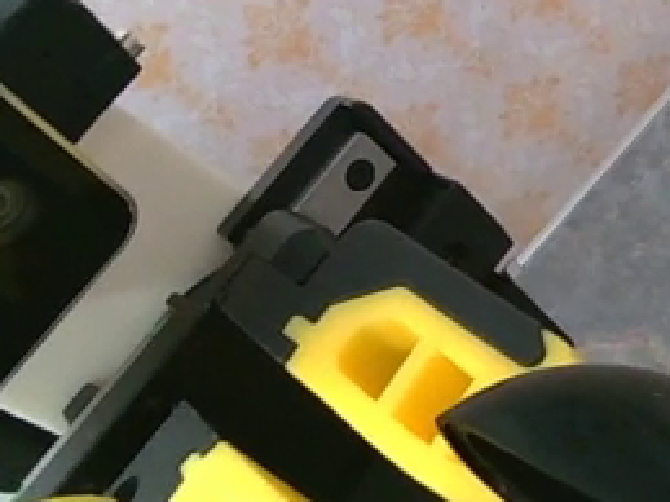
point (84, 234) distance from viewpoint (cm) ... 14.8
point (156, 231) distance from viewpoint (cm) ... 18.1
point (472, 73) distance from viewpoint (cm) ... 72.9
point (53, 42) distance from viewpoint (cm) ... 14.5
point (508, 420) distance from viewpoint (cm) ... 10.1
